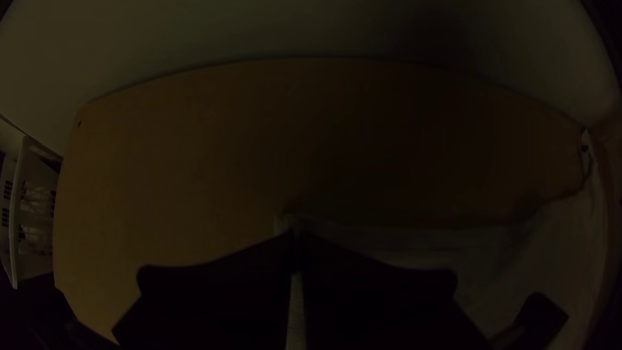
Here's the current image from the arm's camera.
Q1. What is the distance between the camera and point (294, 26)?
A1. About 14.7 cm.

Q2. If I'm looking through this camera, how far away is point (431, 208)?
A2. About 11.9 cm.

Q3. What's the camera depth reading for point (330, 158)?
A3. About 13.3 cm.

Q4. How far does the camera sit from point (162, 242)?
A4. About 12.4 cm.

